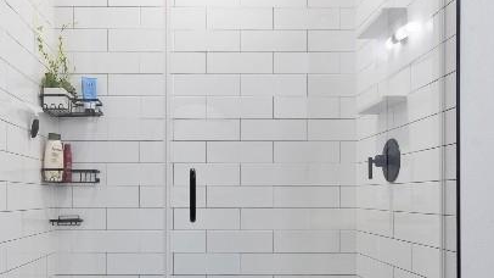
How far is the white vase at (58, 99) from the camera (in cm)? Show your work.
Opposite edges: (40, 98), (72, 98)
True size ≈ 11.1 cm
Size in the image = 72 - 40 = 32 px
Focal length ≈ 620 px
Depth = focal length · true size / size in the image = 620 · 11.1 / 32 = 215.1 cm
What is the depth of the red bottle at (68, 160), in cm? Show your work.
Opposite edges: (68, 143), (67, 183)
True size ≈ 14.1 cm
Size in the image = √((68 - 67)² + (183 - 143)²) = 40 px
Depth = focal length · true size / size in the image = 620 · 14.1 / 40 = 218.6 cm
